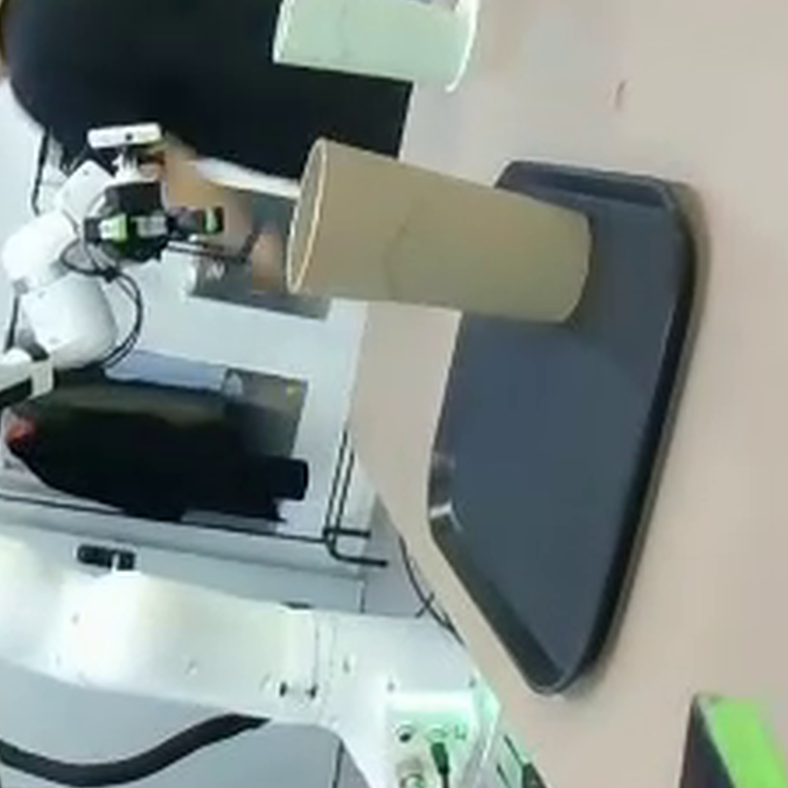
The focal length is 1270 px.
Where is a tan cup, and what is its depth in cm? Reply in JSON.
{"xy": [397, 232], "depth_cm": 66.4}
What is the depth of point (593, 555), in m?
0.611
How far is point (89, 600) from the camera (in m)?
1.080
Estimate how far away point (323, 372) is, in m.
4.460
